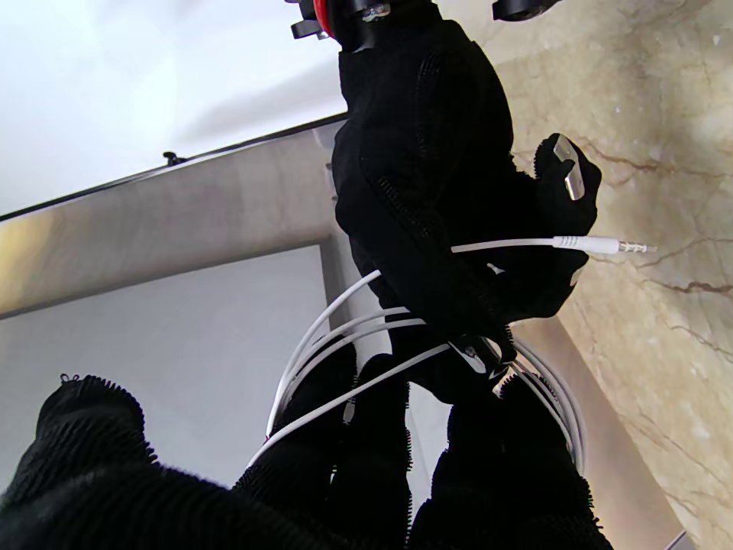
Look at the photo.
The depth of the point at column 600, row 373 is 0.5 meters.
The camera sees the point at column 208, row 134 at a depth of 1.6 meters.
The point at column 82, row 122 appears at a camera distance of 1.5 meters.
